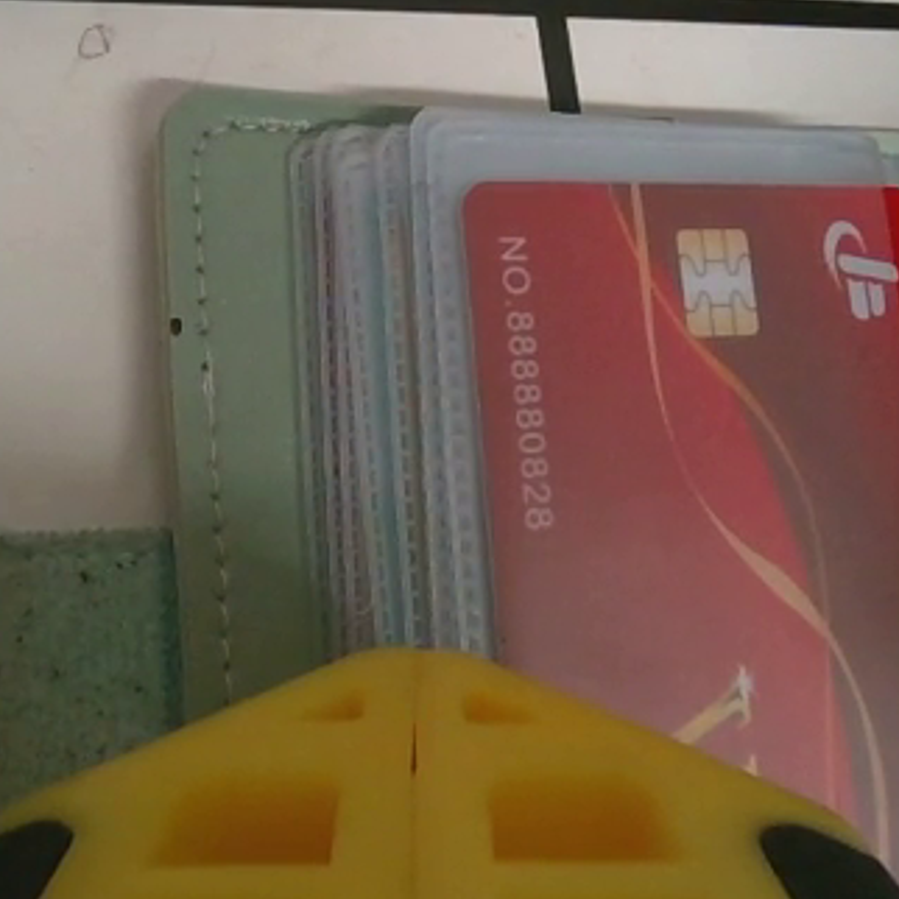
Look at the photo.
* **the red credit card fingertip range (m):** 0.036
